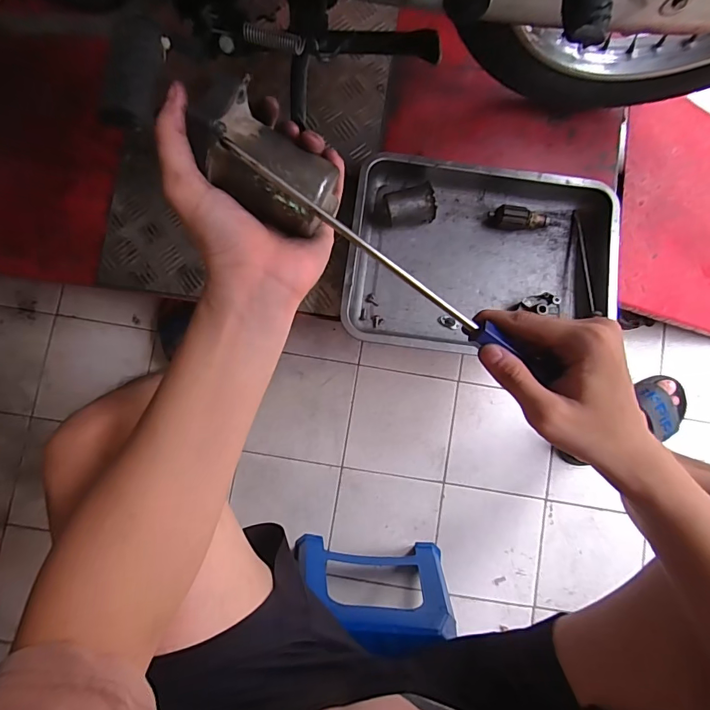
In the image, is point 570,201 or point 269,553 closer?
point 269,553

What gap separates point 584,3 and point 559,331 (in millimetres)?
215

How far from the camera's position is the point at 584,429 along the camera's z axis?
0.242 metres

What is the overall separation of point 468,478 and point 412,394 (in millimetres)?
193

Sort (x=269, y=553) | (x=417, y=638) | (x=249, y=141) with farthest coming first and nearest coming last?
(x=417, y=638)
(x=269, y=553)
(x=249, y=141)

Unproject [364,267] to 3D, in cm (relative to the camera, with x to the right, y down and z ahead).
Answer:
(1.4, -13.4, 63.0)

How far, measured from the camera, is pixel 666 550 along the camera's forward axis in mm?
272

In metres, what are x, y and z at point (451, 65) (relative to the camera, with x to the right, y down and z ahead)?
(0.155, -0.467, 0.661)

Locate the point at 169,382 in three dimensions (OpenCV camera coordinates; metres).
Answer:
(-0.111, 0.016, 0.245)

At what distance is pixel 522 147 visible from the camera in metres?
0.661

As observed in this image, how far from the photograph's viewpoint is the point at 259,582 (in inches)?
14.59

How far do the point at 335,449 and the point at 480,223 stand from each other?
0.480 metres

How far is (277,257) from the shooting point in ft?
0.818

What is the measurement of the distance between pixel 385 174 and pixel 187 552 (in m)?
0.578

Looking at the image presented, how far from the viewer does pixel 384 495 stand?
2.583 ft

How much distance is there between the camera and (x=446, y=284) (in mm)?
624

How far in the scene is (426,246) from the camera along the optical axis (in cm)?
63.5

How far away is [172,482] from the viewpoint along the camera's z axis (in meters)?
0.236

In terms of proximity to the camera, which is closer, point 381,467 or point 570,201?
point 570,201

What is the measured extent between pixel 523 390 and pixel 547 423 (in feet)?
0.077

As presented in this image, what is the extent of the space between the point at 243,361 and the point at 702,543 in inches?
11.79

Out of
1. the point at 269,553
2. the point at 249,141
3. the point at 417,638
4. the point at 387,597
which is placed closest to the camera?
the point at 249,141

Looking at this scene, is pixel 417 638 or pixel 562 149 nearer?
pixel 417 638
